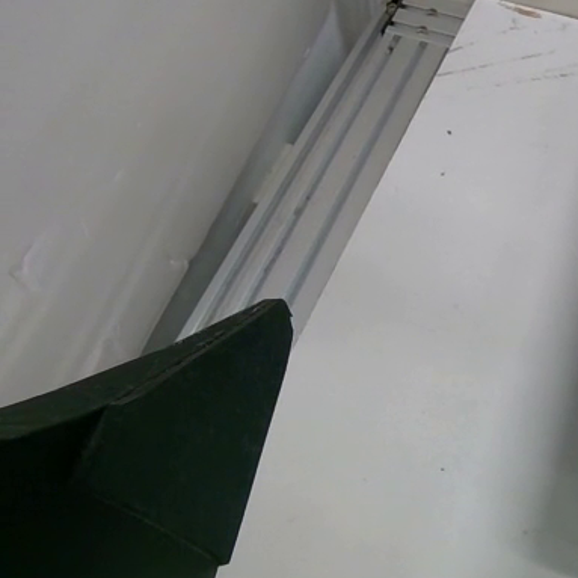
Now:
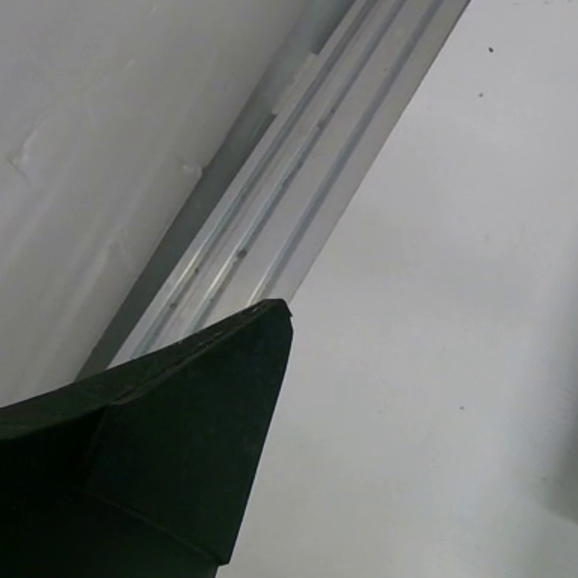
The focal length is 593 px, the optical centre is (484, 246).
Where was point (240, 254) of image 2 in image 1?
hidden
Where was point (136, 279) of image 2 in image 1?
hidden
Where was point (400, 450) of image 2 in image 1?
[387, 514]
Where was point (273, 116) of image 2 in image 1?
[254, 206]
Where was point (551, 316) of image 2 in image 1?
[521, 373]
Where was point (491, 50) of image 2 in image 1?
[449, 132]
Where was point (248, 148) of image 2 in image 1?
[231, 238]
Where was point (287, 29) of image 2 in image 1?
[262, 125]
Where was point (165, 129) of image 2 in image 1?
[152, 228]
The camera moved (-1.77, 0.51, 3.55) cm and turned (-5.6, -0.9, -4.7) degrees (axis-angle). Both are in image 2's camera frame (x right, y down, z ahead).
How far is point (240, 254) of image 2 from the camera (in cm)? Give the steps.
Same point in image 1: hidden, so can't triangulate
Estimated depth ≈ 43.1 cm
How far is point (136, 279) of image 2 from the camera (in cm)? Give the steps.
Same point in image 1: hidden, so can't triangulate
Estimated depth ≈ 44.5 cm
